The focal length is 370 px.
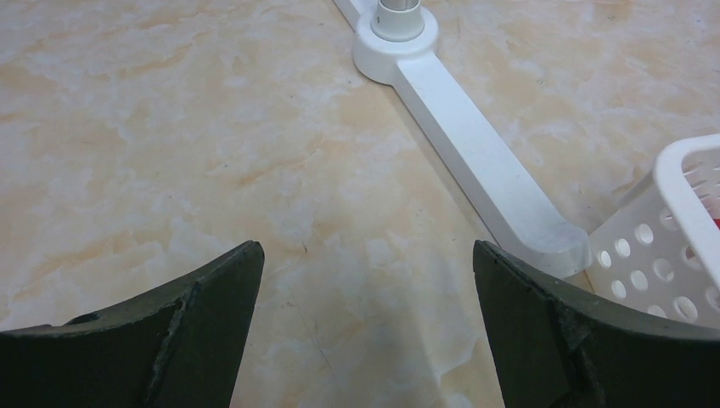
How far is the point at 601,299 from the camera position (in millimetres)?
87

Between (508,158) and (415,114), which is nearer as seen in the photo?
(508,158)

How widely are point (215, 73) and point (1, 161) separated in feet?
0.475

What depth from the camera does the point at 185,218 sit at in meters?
0.211

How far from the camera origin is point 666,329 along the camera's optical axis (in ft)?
0.210

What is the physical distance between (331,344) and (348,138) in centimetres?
12.6

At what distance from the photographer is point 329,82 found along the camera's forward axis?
0.260 metres

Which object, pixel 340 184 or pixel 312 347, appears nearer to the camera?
pixel 312 347

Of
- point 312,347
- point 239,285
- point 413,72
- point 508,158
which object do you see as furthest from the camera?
point 413,72

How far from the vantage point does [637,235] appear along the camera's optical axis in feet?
0.487

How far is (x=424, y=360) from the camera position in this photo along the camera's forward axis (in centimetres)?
17.4

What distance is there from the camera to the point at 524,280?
0.100 meters

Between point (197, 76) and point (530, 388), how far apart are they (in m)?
0.276

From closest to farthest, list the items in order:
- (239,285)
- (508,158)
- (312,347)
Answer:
1. (239,285)
2. (312,347)
3. (508,158)

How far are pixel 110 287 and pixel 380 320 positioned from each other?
5.66 inches

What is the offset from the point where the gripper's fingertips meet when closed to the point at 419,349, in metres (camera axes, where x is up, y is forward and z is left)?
(-0.051, 0.027, -0.026)

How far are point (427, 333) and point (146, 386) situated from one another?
13.4 cm

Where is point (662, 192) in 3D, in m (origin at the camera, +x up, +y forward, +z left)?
(0.004, 0.120, -0.099)

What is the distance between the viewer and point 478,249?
14.2 centimetres

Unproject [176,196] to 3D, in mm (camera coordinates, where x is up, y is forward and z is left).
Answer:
(4, 218, 114)

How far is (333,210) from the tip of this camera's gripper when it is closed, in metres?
0.068

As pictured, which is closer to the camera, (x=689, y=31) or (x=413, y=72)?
(x=413, y=72)

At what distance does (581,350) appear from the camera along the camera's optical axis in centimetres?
7.4

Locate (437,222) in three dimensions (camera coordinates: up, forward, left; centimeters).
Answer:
(-1.0, 20.8, -4.1)

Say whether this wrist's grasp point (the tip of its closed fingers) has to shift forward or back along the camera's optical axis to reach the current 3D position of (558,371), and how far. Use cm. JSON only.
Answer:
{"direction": "back", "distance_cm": 6.7}

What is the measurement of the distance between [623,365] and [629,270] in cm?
11.8

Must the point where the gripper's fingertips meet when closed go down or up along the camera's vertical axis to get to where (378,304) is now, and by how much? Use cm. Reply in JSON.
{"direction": "down", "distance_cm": 3.2}
